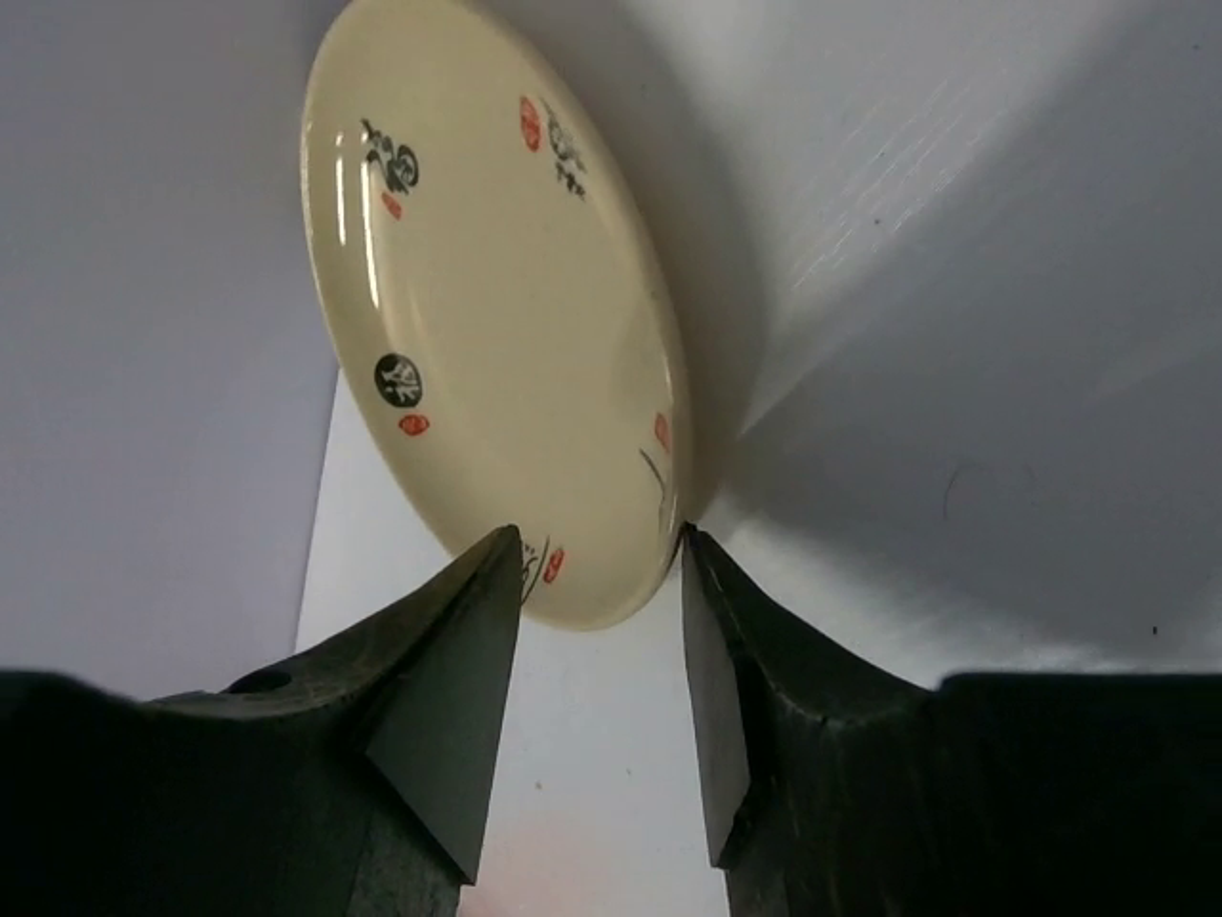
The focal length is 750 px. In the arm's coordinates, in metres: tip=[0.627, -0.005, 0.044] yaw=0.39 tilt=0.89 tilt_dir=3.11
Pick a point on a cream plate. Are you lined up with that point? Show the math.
Cream plate: at (489, 281)
Where the gripper would land if lowered vertically: (663, 513)
Error right in the image: about -0.064 m
Error up in the image: about 0.035 m
Image right, in the arm's axes = (cos(yaw), sin(yaw)) = (cos(0.39), sin(0.39)) = (0.925, 0.380)
Image up, in the arm's axes = (-sin(yaw), cos(yaw)) = (-0.380, 0.925)
Move = error right * image right + error up * image up = -0.064 * (0.925, 0.380) + 0.035 * (-0.380, 0.925) = (-0.073, 0.008) m
Target = tip + move = (0.627, -0.005) + (-0.073, 0.008) = (0.554, 0.003) m
Distance to move = sqrt((-0.073)^2 + 0.008^2) = 0.073 m
Lined up (within 0.02 m)? 0.073 >= 0.02, so no
